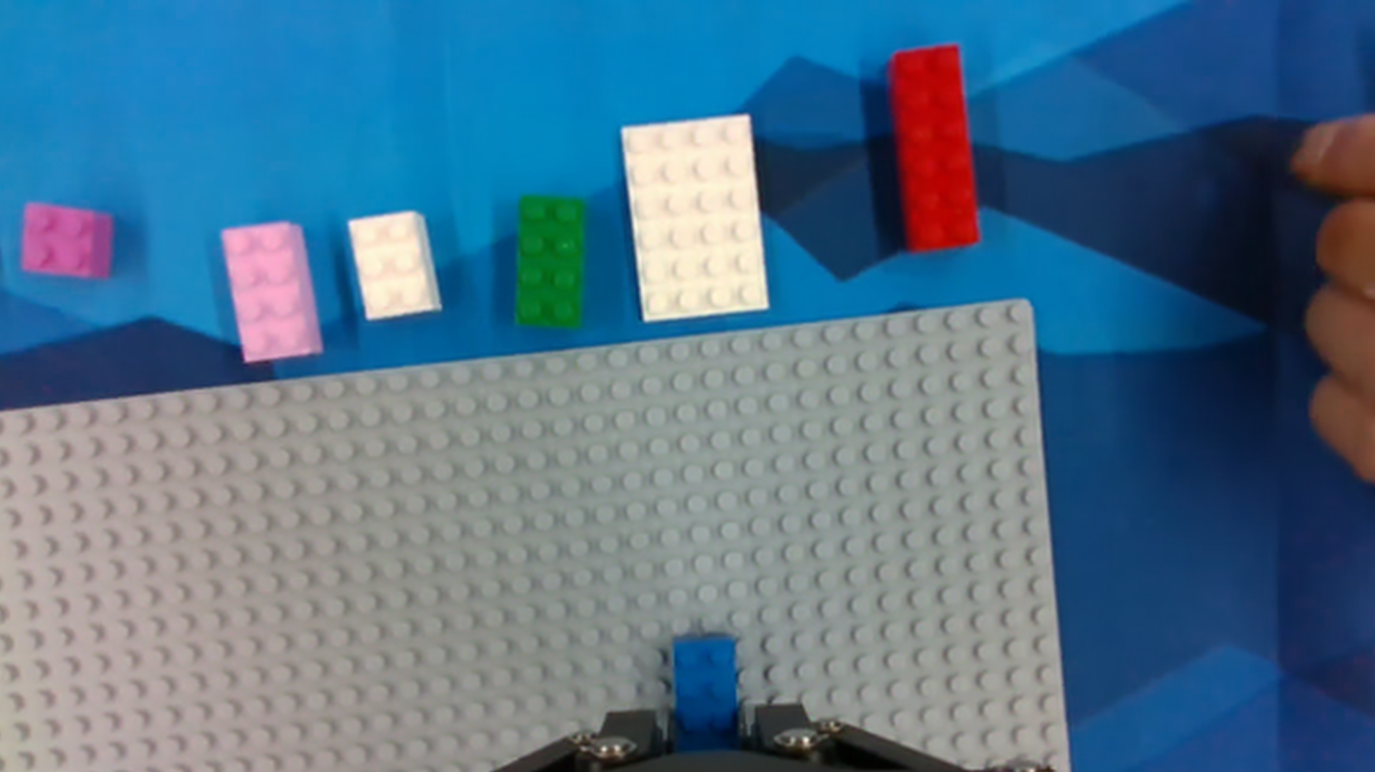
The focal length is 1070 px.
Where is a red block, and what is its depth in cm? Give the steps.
Location: (932, 131)
Endpoints: (899, 152), (970, 144)
Size in the image = √((970 - 899)² + (152 - 144)²) = 71 px
Real size ≈ 1.7 cm
Distance from the camera = focal length × real size / size in the image = 1070 × 1.7 / 71 = 25.6 cm
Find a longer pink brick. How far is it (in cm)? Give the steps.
Location: (271, 295)
Endpoints: (261, 225), (284, 356)
Size in the image = √((284 - 261)² + (356 - 225)²) = 133 px
Real size ≈ 3.2 cm
Distance from the camera = focal length × real size / size in the image = 1070 × 3.2 / 133 = 25.7 cm
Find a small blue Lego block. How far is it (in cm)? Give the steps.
Location: (704, 652)
Endpoints: (674, 693), (733, 691)
Size in the image = √((733 - 674)² + (693 - 691)²) = 59 px
Real size ≈ 1.5 cm
Distance from the camera = focal length × real size / size in the image = 1070 × 1.5 / 59 = 27.2 cm
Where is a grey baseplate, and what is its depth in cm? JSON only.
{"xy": [314, 585], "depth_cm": 28.1}
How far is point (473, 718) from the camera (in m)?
0.284
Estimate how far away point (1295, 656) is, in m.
0.291
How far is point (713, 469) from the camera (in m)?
0.281
